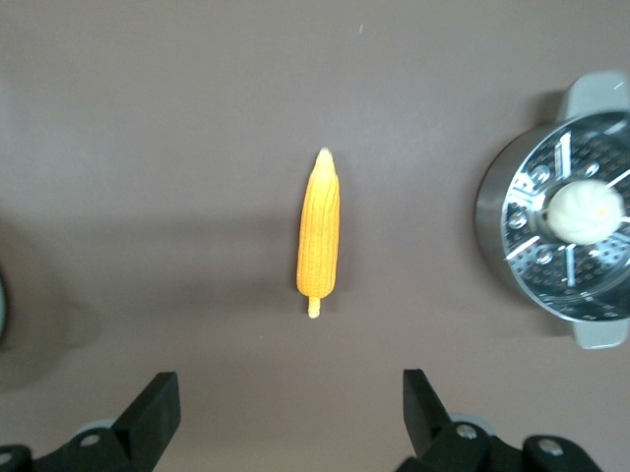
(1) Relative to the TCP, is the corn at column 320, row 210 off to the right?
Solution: Yep
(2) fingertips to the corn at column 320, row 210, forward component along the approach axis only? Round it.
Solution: The corn at column 320, row 210: 28 cm.
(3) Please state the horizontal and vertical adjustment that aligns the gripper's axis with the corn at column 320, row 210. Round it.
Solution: Move the gripper 2 cm right and 6 cm up.
